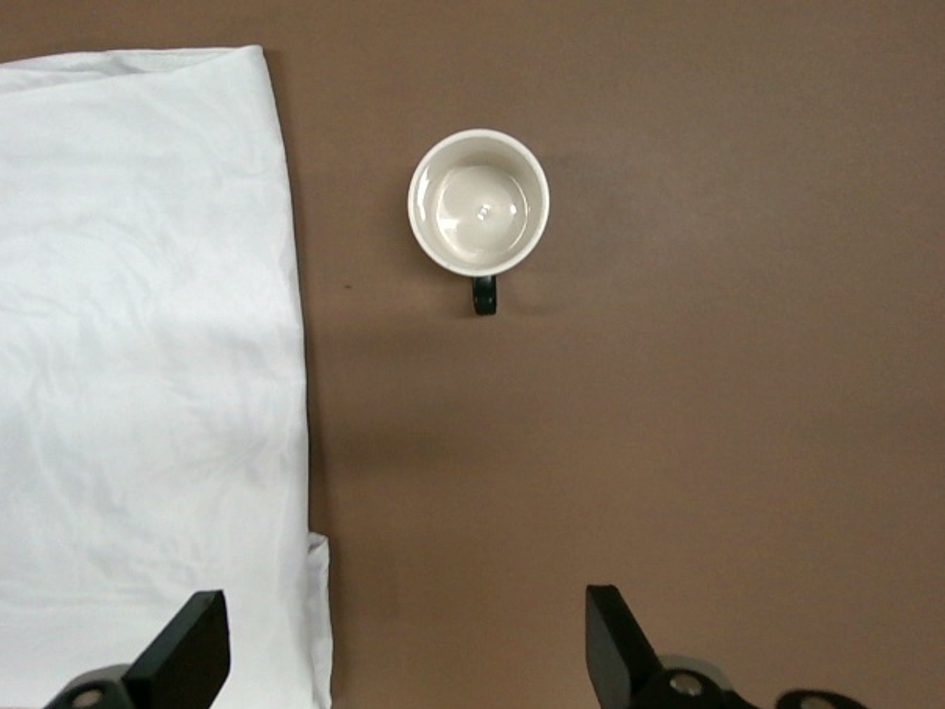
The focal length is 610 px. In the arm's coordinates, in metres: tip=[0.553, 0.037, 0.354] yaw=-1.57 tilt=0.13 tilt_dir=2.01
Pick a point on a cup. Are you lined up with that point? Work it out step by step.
Cup: at (477, 204)
Spot straight below the gripper: (482, 376)
Error right in the picture ~ -0.003 m
Error up in the picture ~ 0.140 m
Picture right, in the arm's axes = (cos(yaw), sin(yaw)) = (cos(-1.57), sin(-1.57)) = (0.001, -1.000)
Picture up, in the arm's axes = (-sin(yaw), cos(yaw)) = (1.000, 0.001)
Move = error right * picture right + error up * picture up = -0.003 * (0.001, -1.000) + 0.140 * (1.000, 0.001) = (0.140, 0.003) m
Goal = tip + move = (0.553, 0.037) + (0.140, 0.003) = (0.693, 0.040) m
Length of the move = sqrt(0.140**2 + 0.003**2) = 0.140 m
Lined up (within 0.02 m)? 0.140 >= 0.02, so no
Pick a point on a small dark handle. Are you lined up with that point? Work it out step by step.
Small dark handle: at (484, 285)
Spot straight below the gripper: (482, 376)
Error right in the picture ~ 0.005 m
Error up in the picture ~ 0.077 m
Picture right, in the arm's axes = (cos(yaw), sin(yaw)) = (cos(-1.57), sin(-1.57)) = (0.001, -1.000)
Picture up, in the arm's axes = (-sin(yaw), cos(yaw)) = (1.000, 0.001)
Move = error right * picture right + error up * picture up = 0.005 * (0.001, -1.000) + 0.077 * (1.000, 0.001) = (0.077, -0.005) m
Goal = tip + move = (0.553, 0.037) + (0.077, -0.005) = (0.630, 0.032) m
Length of the move = sqrt(0.077**2 + (-0.005)**2) = 0.077 m
Lined up (within 0.02 m)? 0.077 >= 0.02, so no
